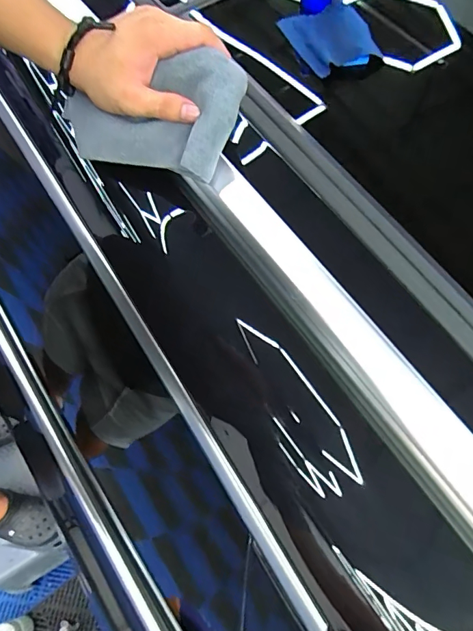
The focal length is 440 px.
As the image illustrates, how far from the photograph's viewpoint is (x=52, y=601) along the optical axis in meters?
1.550

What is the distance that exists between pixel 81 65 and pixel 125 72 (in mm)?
44

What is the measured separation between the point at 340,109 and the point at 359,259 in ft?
3.611

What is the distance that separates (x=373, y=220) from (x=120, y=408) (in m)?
0.466

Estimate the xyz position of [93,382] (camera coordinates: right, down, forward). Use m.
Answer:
(-0.230, 0.108, 0.712)

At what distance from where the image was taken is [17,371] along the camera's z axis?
2.537 ft

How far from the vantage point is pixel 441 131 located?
5.189ft

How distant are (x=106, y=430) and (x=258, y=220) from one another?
0.495m

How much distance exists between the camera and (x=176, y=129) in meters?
0.382

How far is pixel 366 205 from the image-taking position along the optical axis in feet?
1.319

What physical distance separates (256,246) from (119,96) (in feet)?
0.553

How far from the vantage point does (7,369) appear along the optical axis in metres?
0.799

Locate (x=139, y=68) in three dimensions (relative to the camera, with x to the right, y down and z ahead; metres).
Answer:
(-0.082, -0.207, 0.370)

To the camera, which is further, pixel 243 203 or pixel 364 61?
pixel 364 61

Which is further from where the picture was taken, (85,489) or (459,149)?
(459,149)

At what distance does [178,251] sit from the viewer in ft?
1.476

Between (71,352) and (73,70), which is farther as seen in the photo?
(71,352)

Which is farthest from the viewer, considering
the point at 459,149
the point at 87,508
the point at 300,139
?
the point at 459,149

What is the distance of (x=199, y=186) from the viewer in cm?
39.1

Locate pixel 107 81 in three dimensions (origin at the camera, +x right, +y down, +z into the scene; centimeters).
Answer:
(-10.7, -19.3, 36.5)

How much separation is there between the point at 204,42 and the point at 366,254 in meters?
0.228

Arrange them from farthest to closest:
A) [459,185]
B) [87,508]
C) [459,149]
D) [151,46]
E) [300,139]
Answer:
[459,185] > [459,149] > [87,508] > [300,139] > [151,46]

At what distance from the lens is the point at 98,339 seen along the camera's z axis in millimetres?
690
